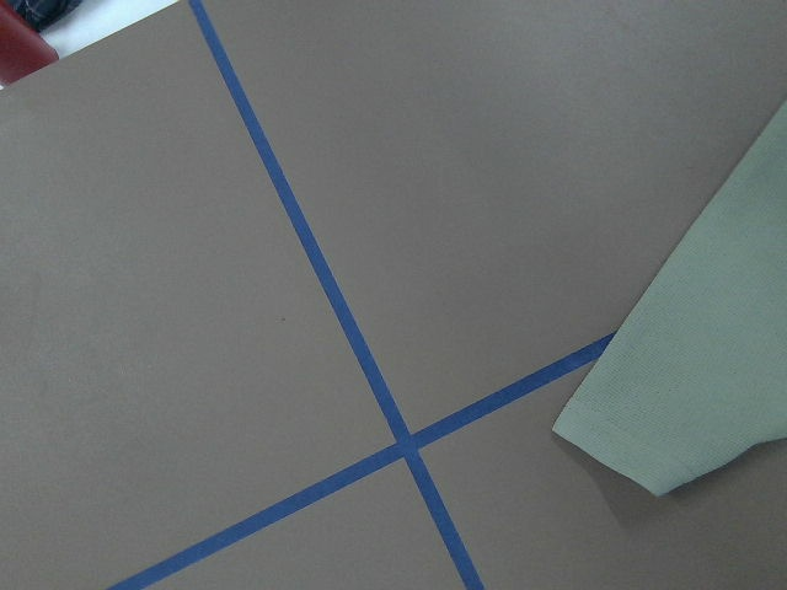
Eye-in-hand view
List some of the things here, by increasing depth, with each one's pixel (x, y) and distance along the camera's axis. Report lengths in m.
- light green cloth: [695, 377], 0.353 m
- red object: [22, 52], 0.546 m

